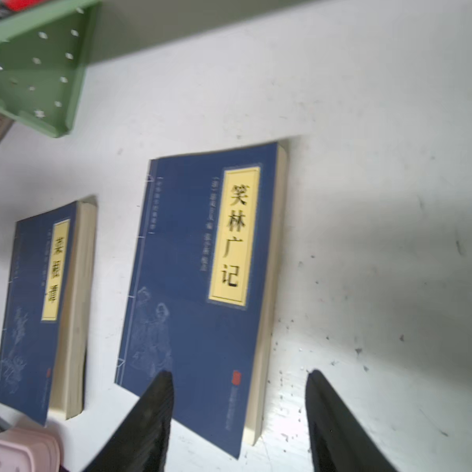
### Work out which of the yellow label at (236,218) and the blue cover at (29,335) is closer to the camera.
The yellow label.

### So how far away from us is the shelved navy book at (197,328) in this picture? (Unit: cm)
18.9 cm.

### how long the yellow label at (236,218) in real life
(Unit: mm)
92 mm.

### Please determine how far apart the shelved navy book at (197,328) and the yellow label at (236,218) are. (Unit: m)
0.079 m.

